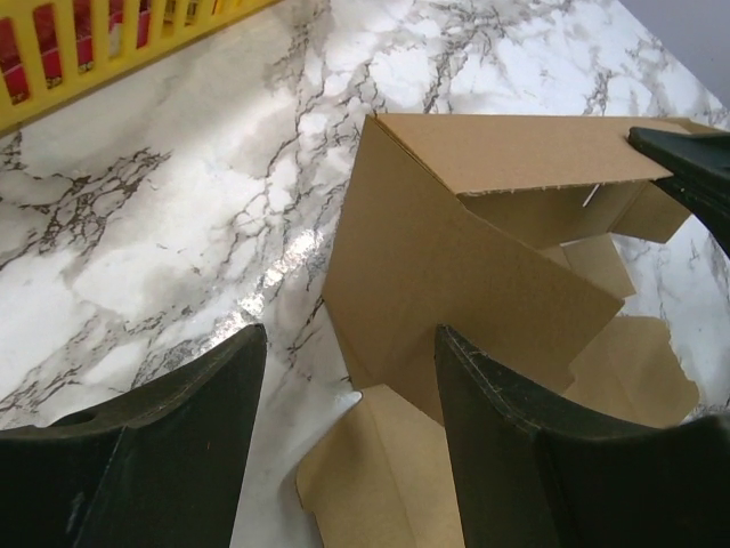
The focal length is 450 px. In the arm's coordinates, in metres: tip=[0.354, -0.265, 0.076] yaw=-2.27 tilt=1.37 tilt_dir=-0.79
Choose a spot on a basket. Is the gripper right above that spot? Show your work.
Basket: pixel (62, 46)
Going straight down, the gripper lands at: (302, 377)
Offset right in the picture ≈ -0.111 m
Offset up in the picture ≈ 0.098 m
Picture right, in the arm's axes = (cos(yaw), sin(yaw)) = (cos(-2.27), sin(-2.27)) = (-0.644, -0.765)
Picture up, in the arm's axes = (-sin(yaw), cos(yaw)) = (0.765, -0.644)
Move = offset right · picture right + offset up · picture up = -0.111 · (-0.644, -0.765) + 0.098 · (0.765, -0.644) = (0.146, 0.022) m
Goal = tip + move = (0.354, -0.265) + (0.146, 0.022) = (0.500, -0.243) m
Length of the move = √(0.146² + 0.022²) = 0.148 m
Lined up (within 0.02 m)? 0.148 ≥ 0.02, so no
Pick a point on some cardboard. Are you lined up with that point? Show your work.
Cardboard: pixel (373, 482)
Going straight down, the gripper lands at: (302, 377)
Offset right in the picture ≈ 0.035 m
Offset up in the picture ≈ -0.042 m
Picture right, in the arm's axes = (cos(yaw), sin(yaw)) = (cos(-2.27), sin(-2.27)) = (-0.644, -0.765)
Picture up, in the arm's axes = (-sin(yaw), cos(yaw)) = (0.765, -0.644)
Move = offset right · picture right + offset up · picture up = 0.035 · (-0.644, -0.765) + (-0.042) · (0.765, -0.644) = (-0.055, 0.000) m
Goal = tip + move = (0.354, -0.265) + (-0.055, 0.000) = (0.299, -0.265) m
Length of the move = √((-0.055)² + 0.000²) = 0.055 m
Lined up (within 0.02 m)? 0.055 ≥ 0.02, so no
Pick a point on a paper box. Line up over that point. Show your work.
Paper box: pixel (424, 246)
Going straight down, the gripper lands at: (302, 377)
Offset right in the picture ≈ 0.016 m
Offset up in the picture ≈ 0.024 m
Picture right, in the arm's axes = (cos(yaw), sin(yaw)) = (cos(-2.27), sin(-2.27)) = (-0.644, -0.765)
Picture up, in the arm's axes = (-sin(yaw), cos(yaw)) = (0.765, -0.644)
Move = offset right · picture right + offset up · picture up = 0.016 · (-0.644, -0.765) + 0.024 · (0.765, -0.644) = (0.008, -0.028) m
Goal = tip + move = (0.354, -0.265) + (0.008, -0.028) = (0.362, -0.293) m
Length of the move = √(0.008² + (-0.028)²) = 0.029 m
Lined up before the move (within 0.02 m)? 0.029 ≥ 0.02, so no
